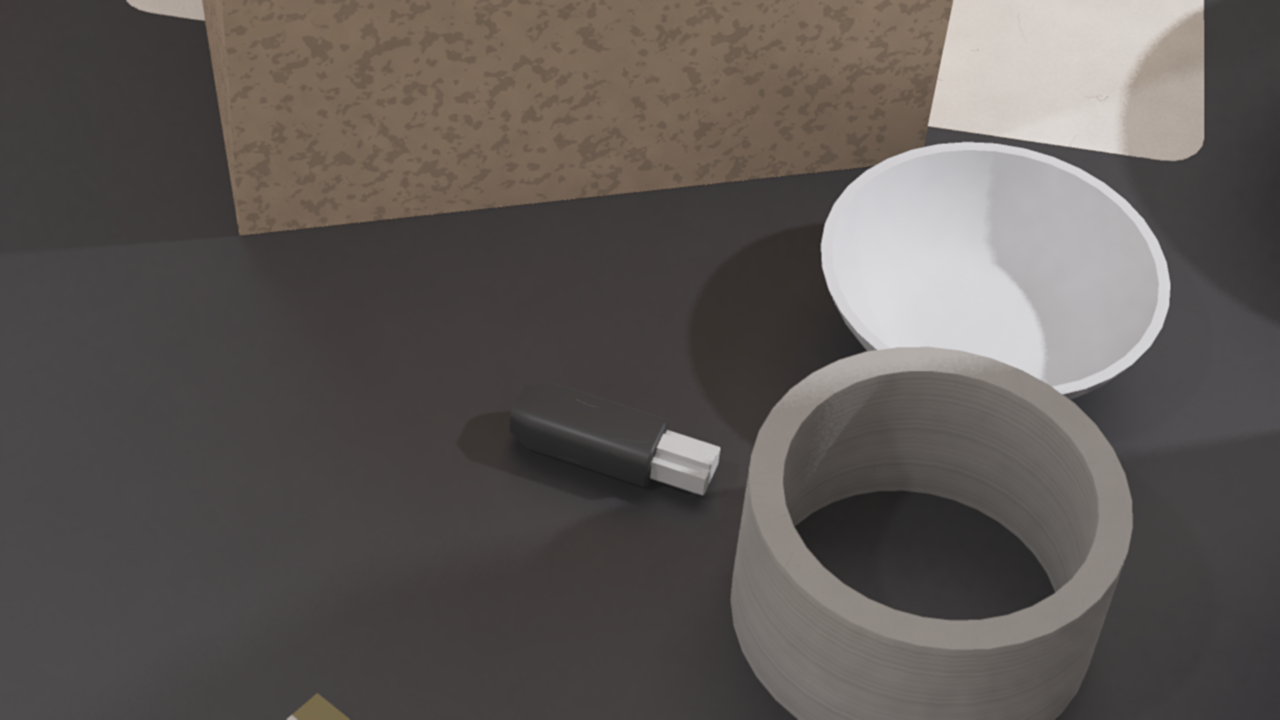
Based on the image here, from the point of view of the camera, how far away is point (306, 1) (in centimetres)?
66.4

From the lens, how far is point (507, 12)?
26.85 inches

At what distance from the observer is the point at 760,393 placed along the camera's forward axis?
69.7 cm

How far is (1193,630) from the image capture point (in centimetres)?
65.4

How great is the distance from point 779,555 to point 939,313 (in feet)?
0.453

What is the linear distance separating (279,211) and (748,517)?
18.1 centimetres

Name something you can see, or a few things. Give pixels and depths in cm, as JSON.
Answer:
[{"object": "bowl", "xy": [997, 263], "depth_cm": 72.9}]

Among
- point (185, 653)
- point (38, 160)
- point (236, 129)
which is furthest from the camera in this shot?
point (38, 160)

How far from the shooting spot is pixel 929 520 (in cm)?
67.2

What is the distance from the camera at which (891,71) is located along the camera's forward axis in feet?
2.394

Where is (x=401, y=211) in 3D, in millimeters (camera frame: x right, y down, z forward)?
(-67, -42, 729)

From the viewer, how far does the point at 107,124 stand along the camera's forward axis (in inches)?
29.48

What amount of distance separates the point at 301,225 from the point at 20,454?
0.352ft

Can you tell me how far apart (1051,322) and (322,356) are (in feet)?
0.659

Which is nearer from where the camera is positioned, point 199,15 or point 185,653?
point 185,653

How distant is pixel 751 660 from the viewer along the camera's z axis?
63.6 centimetres

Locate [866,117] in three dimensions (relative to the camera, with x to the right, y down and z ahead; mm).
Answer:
(65, -70, 742)

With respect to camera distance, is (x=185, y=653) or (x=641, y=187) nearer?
(x=185, y=653)
